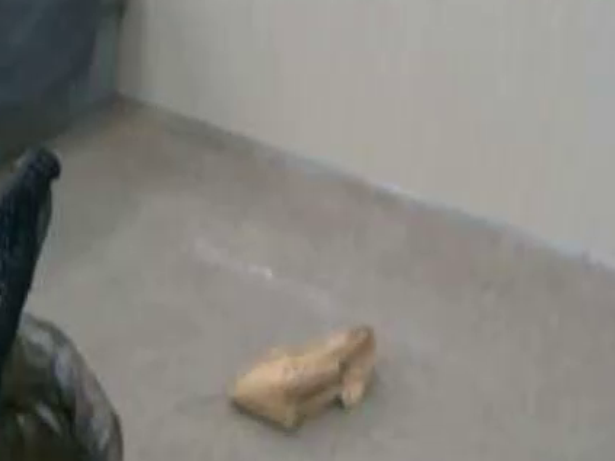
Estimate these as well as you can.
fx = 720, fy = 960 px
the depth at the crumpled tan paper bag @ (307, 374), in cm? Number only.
84.6

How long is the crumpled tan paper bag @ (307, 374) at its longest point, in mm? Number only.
186

